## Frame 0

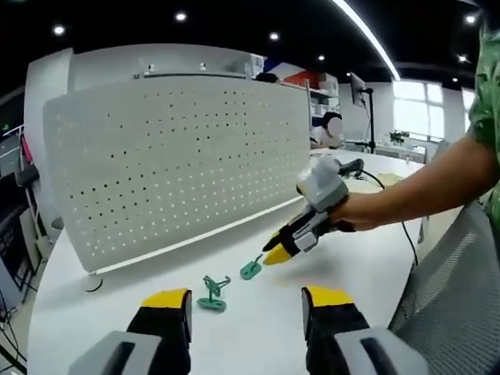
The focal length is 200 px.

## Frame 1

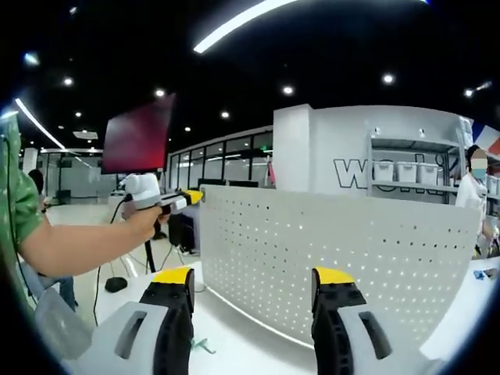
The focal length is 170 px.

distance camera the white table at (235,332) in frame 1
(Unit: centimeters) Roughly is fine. approximately 31 centimetres
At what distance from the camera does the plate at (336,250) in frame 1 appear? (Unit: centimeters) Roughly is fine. approximately 24 centimetres
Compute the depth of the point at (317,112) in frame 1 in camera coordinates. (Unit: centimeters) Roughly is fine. approximately 257 centimetres
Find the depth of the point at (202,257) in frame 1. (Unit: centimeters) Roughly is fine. approximately 52 centimetres
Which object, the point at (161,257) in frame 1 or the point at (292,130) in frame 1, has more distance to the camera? the point at (292,130) in frame 1
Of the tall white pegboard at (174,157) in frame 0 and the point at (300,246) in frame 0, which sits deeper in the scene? the tall white pegboard at (174,157) in frame 0
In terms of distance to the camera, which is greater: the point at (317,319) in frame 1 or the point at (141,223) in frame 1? the point at (141,223) in frame 1
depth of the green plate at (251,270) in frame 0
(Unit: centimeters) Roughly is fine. approximately 32 centimetres
